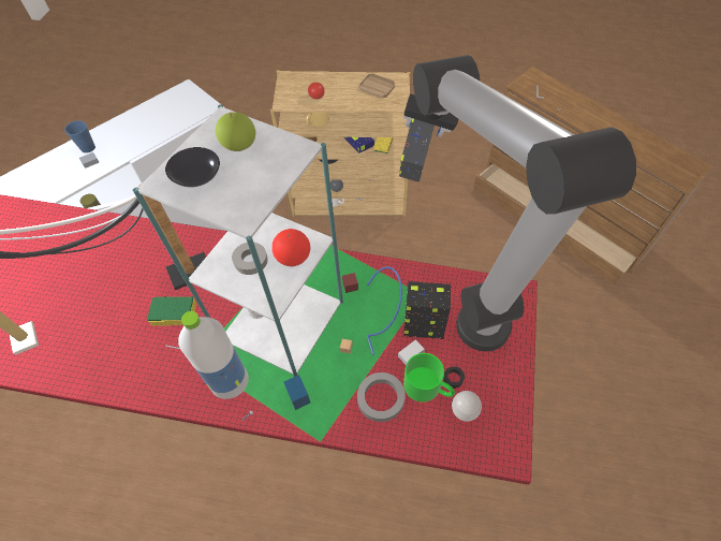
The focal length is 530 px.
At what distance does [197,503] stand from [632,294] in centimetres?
204.5

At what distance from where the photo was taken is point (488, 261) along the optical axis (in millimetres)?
2510

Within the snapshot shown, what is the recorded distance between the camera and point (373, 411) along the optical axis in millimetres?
1186

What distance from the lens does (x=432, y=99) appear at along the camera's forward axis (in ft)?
3.498

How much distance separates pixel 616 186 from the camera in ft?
2.312

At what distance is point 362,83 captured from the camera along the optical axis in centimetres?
221.4

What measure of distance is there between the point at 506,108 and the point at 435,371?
0.642 meters

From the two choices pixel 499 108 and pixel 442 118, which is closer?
pixel 499 108

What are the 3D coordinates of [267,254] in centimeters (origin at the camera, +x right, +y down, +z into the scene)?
(-19.1, -3.3, 112.1)

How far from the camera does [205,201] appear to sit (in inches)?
33.50

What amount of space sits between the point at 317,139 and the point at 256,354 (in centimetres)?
134.0

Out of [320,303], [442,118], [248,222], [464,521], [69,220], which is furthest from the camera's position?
[464,521]

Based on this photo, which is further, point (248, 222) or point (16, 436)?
point (16, 436)

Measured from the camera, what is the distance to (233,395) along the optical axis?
1.232 m

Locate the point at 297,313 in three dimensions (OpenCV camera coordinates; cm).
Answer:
(-15.6, 10.9, 134.9)

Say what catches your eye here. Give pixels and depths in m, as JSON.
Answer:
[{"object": "ball", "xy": [467, 406], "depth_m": 1.143}, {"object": "box", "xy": [427, 309], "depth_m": 1.186}, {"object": "block", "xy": [410, 351], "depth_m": 1.264}, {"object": "mug", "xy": [425, 377], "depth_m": 1.247}]

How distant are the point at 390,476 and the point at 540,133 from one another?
61.90 inches

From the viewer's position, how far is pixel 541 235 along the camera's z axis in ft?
2.758
